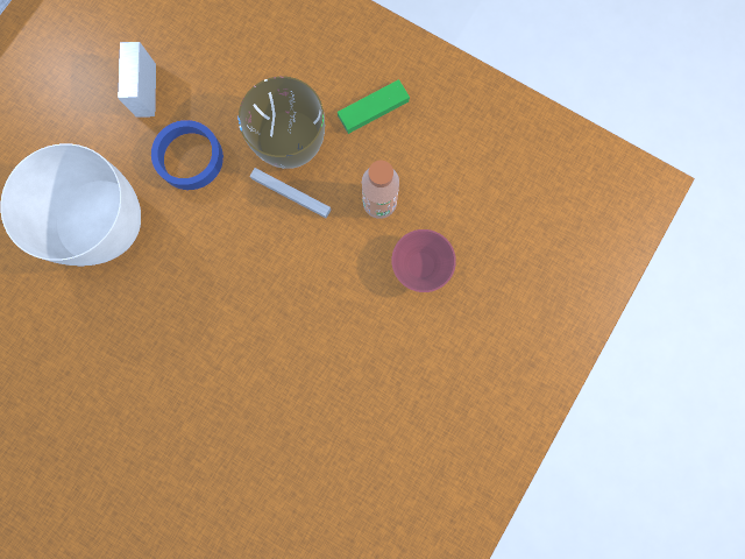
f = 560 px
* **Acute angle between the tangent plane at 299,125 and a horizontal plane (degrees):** 0
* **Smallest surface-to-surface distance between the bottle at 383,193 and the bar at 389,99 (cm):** 9
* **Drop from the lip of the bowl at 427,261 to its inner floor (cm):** 3
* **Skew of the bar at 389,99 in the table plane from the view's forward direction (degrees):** 61
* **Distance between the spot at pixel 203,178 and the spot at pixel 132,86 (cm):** 15
